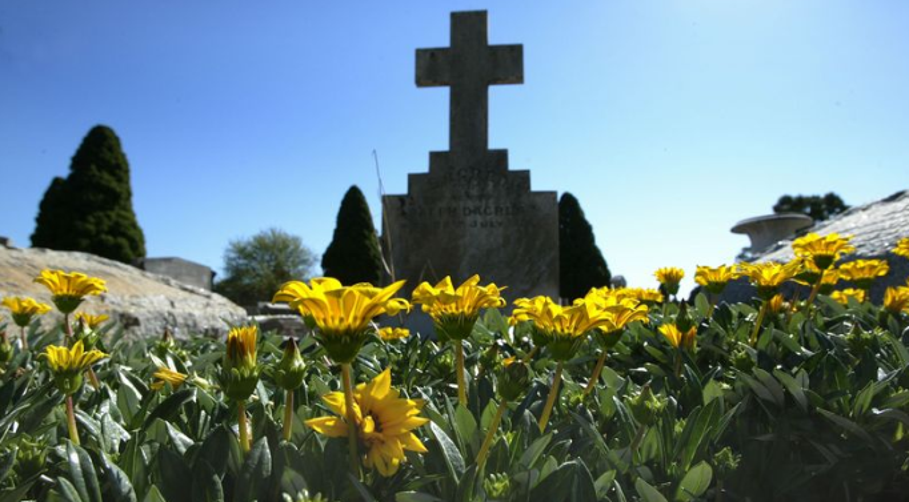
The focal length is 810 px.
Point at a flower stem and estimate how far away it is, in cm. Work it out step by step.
Location: (351, 418)
Edge pixels: (344, 362), (356, 476)
Apparent span = √((356 − 344)² + (476 − 362)²) = 115 px
Physical span ≈ 6.4 cm
Distance = focal length × physical span ÷ apparent span = 810 × 6.4 ÷ 115 = 45.1 cm
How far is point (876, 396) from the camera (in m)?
0.550
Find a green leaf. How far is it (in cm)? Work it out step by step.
Location: (448, 452)
Edge pixels: (433, 422), (460, 477)
Apparent span = √((460 − 433)² + (477 − 422)²) = 61 px
Physical span ≈ 3.5 cm
Distance = focal length × physical span ÷ apparent span = 810 × 3.5 ÷ 61 = 46.5 cm
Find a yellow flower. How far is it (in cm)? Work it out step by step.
Location: (341, 312)
Edge pixels: (275, 300), (408, 309)
Apparent span = √((408 − 275)² + (309 − 300)²) = 133 px
Physical span ≈ 7.3 cm
Distance = focal length × physical span ÷ apparent span = 810 × 7.3 ÷ 133 = 44.5 cm
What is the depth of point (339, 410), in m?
0.458
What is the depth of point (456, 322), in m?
0.499
